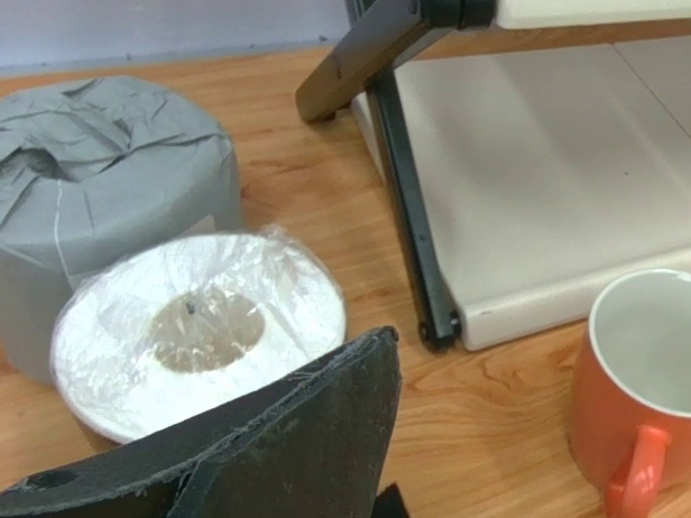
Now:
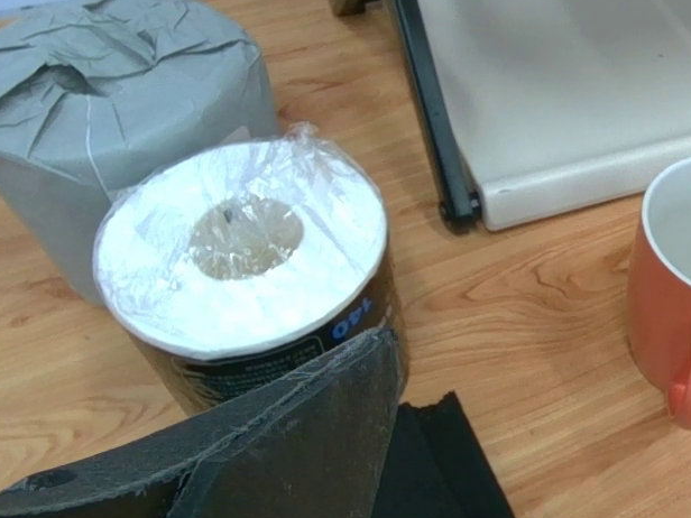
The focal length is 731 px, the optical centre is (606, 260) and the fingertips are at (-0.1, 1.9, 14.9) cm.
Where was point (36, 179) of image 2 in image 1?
out of view
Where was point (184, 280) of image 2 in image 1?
[145, 375]
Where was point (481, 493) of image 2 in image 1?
out of view
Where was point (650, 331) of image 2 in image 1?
[590, 431]
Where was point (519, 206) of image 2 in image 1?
[497, 327]
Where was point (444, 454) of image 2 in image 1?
out of view
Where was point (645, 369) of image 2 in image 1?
[583, 467]
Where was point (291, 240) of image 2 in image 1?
[253, 337]
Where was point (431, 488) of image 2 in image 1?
out of view
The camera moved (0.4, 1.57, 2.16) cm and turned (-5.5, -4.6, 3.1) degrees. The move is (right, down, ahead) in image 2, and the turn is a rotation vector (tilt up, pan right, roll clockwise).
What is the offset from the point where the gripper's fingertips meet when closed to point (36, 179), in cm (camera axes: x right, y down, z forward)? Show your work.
Same point in image 1: out of view, so can't triangulate
Depth by eye ≈ 27.5 cm
Right of the camera ≈ -21.8 cm
Down from the camera ≈ -3.1 cm
Offset = (right, down, depth) - fingertips = (-21.8, -3.1, 27.5) - (-0.1, 1.9, 14.9) = (-21.7, -5.0, 12.6) cm
Is that point where the fingertips would close? no
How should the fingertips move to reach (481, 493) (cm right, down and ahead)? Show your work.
Same point in image 1: out of view, so can't triangulate
Depth by eye ≈ 31.2 cm
Right of the camera = (x - centre x) · depth / focal length = (481 - 606) · 31.2 / 731 = -5.3 cm
Down from the camera = (y - centre y) · depth / focal length = (493 - 260) · 31.2 / 731 = 9.9 cm
Offset = (right, down, depth) - fingertips = (-5.3, 9.9, 31.2) - (-0.1, 1.9, 14.9) = (-5.2, 8.0, 16.3) cm
Is that point where the fingertips would close? no
